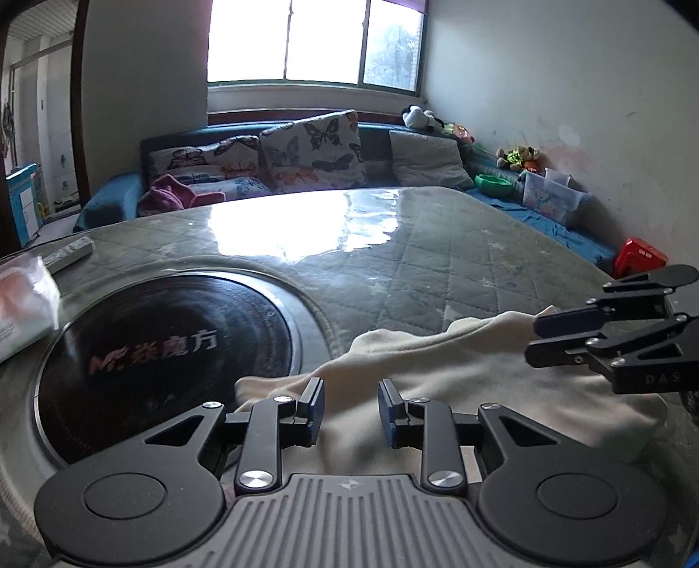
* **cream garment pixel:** (459, 380)
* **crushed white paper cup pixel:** crushed white paper cup not found
